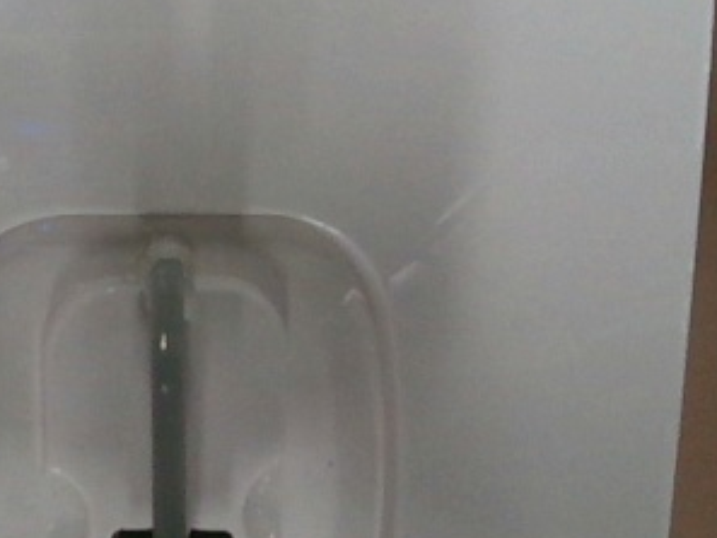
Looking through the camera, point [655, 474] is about 21.9 cm away.
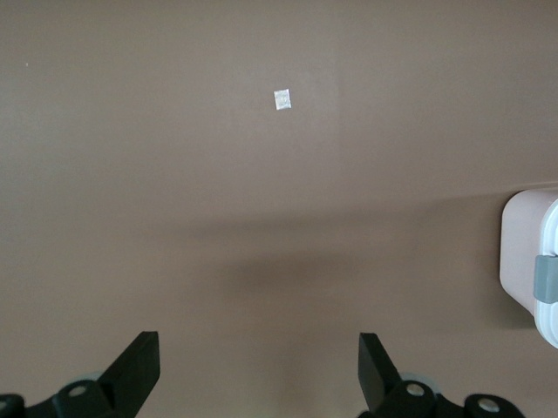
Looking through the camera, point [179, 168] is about 58.1 cm away.
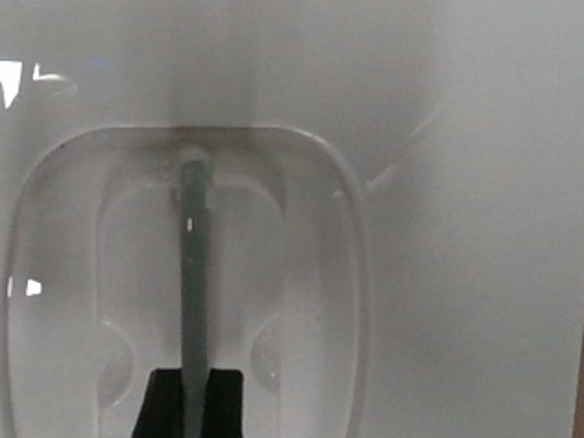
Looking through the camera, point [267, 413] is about 20.1 cm away.
